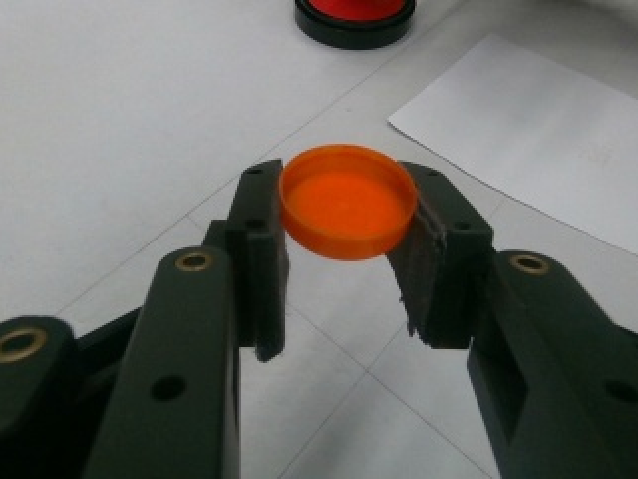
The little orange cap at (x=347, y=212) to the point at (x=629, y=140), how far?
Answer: around 199 millimetres
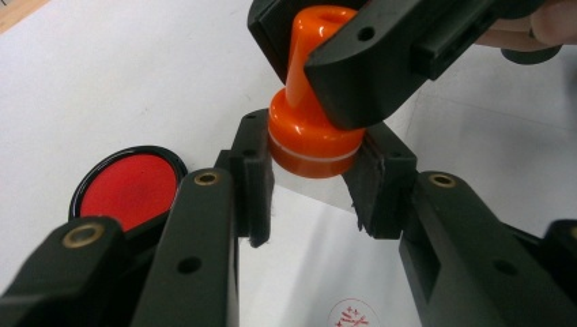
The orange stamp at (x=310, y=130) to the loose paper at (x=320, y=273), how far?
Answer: around 96 millimetres
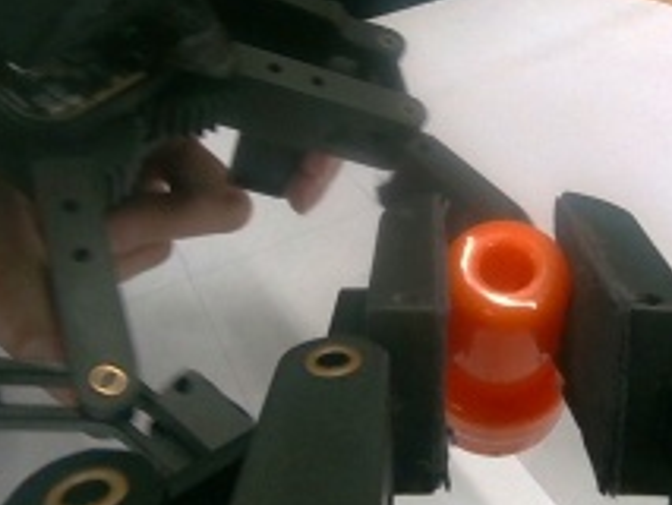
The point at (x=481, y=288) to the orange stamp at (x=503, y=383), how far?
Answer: around 15 millimetres
